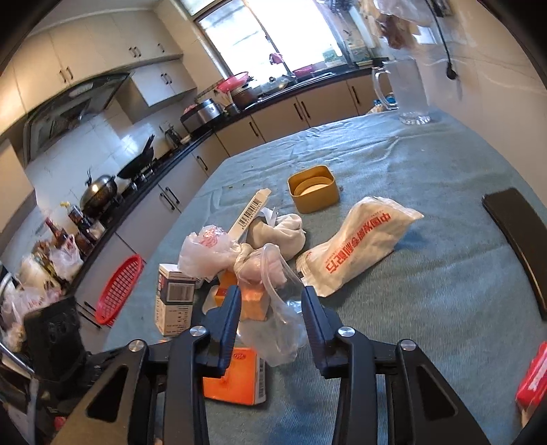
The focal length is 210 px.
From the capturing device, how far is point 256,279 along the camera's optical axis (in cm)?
18.6

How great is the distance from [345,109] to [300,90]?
1.078 feet

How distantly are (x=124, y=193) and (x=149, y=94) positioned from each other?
2.797ft

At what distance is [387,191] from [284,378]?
24.2 cm

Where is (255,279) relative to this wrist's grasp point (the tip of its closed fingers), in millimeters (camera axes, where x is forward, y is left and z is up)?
(57, 14, -3)

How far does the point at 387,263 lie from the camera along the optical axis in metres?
0.173

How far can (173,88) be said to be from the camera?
1.433 meters

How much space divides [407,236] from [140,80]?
6.479 feet

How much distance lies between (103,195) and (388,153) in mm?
1325

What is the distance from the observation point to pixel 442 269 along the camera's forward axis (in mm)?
137

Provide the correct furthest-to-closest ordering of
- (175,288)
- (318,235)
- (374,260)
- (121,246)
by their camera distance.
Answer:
(121,246) > (318,235) > (175,288) > (374,260)

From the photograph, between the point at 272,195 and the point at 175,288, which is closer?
the point at 175,288

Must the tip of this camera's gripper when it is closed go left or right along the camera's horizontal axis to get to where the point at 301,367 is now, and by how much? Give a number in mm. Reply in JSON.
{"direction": "right", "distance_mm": 24}

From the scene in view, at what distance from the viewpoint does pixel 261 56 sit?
1448 mm

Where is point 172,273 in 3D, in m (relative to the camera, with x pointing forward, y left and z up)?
(0.198, 0.101, -0.038)

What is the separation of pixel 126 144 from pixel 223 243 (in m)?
1.800

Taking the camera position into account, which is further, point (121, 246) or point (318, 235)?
point (121, 246)

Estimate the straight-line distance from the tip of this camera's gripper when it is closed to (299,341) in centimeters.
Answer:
6.2

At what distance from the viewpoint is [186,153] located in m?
1.274

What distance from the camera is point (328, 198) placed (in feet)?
0.869

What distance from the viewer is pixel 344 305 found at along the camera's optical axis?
166 mm

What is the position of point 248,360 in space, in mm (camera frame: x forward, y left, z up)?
(140, 16, -96)

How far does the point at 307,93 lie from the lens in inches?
46.07

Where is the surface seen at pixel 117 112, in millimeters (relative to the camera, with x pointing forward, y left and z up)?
(1204, 1323, 1073)

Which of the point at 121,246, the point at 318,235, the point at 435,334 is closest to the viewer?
the point at 435,334

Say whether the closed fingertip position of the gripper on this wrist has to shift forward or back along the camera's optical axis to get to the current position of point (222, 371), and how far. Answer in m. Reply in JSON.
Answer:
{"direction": "back", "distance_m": 0.063}

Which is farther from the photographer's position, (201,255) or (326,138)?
(326,138)
